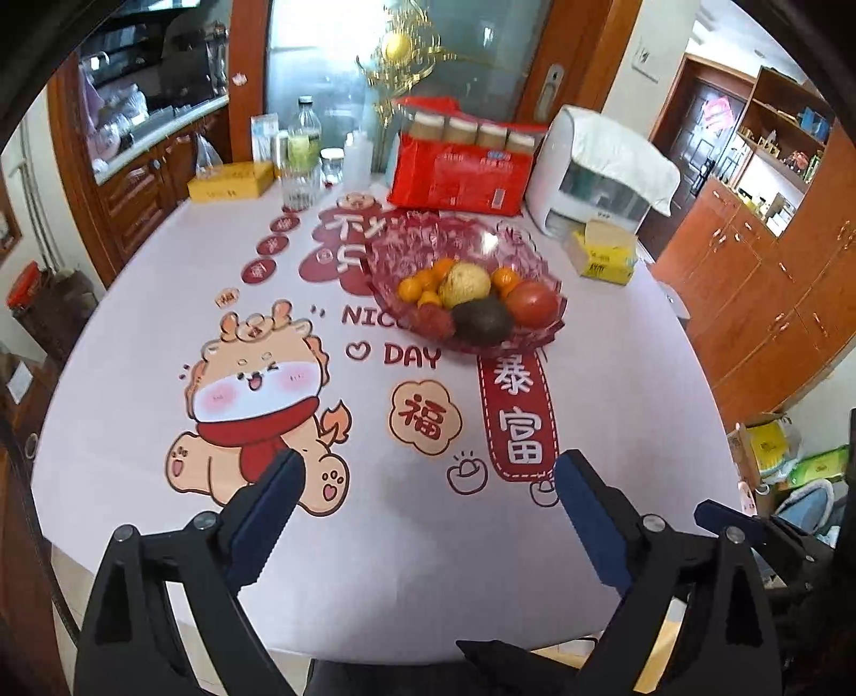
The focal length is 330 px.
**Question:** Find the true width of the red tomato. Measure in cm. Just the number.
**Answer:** 6.2

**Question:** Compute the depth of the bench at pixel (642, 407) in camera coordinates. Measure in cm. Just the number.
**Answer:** 42.9

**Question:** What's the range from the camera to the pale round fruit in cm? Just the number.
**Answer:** 39.4

